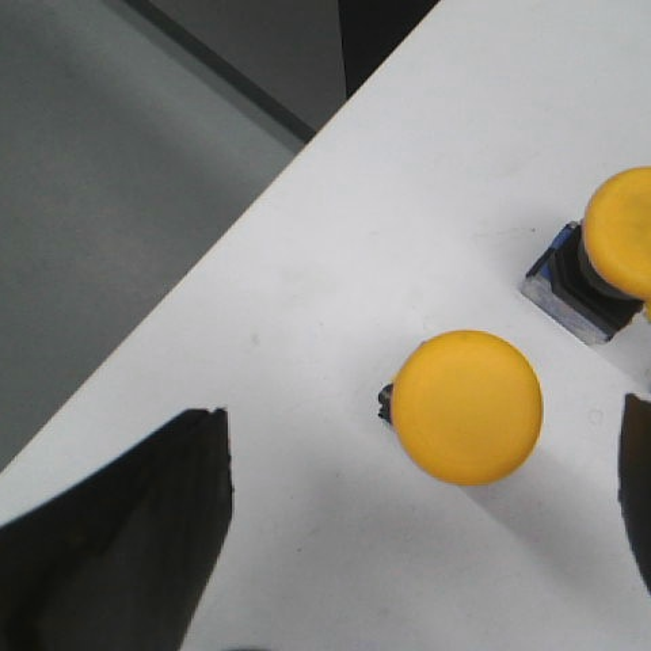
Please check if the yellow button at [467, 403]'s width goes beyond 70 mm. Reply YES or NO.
NO

